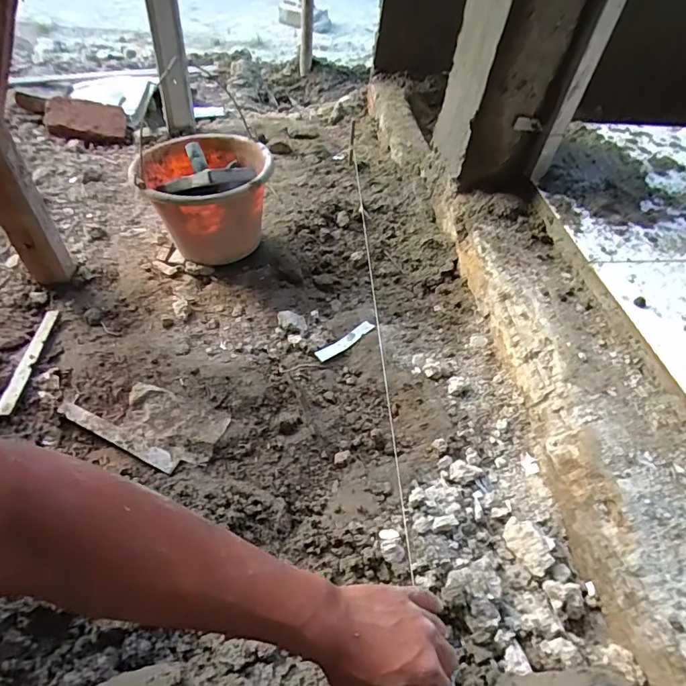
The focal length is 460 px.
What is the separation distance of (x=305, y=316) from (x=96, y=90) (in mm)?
1326

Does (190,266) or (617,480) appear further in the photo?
(190,266)

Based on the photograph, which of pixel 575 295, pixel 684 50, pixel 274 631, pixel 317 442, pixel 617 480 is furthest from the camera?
pixel 684 50

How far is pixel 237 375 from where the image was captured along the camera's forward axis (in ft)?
2.337

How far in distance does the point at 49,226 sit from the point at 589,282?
2.860 feet

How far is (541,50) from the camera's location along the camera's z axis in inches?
30.11

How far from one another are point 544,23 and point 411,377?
596mm

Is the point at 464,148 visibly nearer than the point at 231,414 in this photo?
No

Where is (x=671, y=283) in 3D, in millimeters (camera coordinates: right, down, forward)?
(506, -92, 712)

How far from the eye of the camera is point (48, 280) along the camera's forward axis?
2.725 ft

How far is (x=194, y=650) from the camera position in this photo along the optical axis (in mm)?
474

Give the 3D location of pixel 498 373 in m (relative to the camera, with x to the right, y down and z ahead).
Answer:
(0.247, 0.049, 0.736)

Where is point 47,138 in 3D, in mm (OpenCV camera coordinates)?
(-760, -525, 1188)

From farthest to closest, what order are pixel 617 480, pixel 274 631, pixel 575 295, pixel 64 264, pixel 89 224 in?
1. pixel 89 224
2. pixel 64 264
3. pixel 575 295
4. pixel 617 480
5. pixel 274 631

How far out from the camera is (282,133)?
1332 millimetres

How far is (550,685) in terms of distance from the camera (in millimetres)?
420

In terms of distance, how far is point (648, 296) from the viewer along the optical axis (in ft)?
2.257

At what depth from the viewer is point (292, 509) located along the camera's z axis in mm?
590

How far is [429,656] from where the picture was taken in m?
0.365

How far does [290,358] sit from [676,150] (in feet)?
3.283

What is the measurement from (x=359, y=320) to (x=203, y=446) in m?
0.344

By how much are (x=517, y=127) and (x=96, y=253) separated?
81.4 cm

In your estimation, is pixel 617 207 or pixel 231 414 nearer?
pixel 231 414
